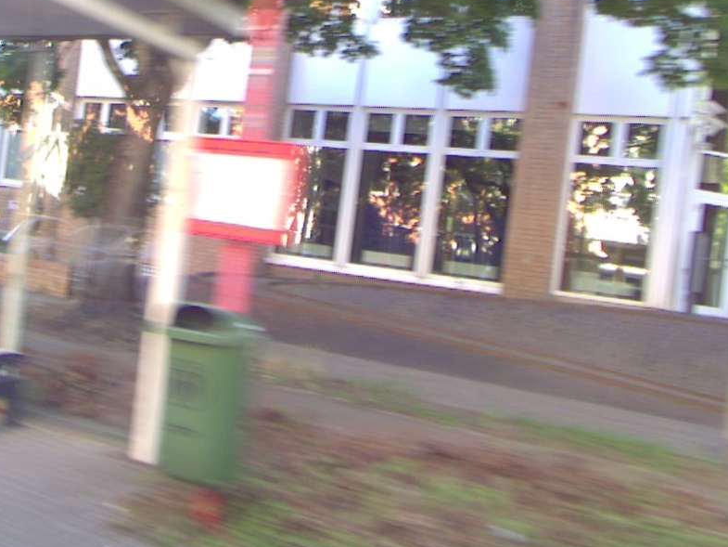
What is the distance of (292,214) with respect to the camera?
3897mm

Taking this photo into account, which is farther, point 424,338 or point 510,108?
point 510,108

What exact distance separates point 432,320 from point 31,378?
8785mm

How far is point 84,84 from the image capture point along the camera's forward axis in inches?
802

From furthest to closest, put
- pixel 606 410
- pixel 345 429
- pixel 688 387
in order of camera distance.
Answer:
pixel 688 387, pixel 606 410, pixel 345 429

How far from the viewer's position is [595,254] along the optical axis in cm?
1766

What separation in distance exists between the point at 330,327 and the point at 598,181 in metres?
10.6

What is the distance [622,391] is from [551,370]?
886 millimetres

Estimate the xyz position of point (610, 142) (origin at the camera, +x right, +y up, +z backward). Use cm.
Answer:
(473, 248, -1911)

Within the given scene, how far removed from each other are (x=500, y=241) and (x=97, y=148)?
8.54 metres

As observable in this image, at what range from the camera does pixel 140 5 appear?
4.47 metres

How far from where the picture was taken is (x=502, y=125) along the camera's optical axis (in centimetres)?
1726

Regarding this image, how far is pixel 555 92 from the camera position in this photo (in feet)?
53.0

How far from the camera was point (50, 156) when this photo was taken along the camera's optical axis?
13399mm

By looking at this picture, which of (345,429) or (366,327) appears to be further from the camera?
(366,327)

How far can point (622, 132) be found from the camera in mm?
16230

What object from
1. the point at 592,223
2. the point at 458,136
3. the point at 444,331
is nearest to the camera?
the point at 444,331

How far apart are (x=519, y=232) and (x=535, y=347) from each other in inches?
121

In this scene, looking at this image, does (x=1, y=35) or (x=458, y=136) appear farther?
(x=458, y=136)

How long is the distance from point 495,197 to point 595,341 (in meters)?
18.2

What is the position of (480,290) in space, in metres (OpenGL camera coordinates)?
(2.00, -0.28, -16.85)

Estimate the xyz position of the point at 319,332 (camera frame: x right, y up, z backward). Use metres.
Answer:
(-0.65, -0.79, -12.82)

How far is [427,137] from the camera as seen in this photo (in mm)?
20957
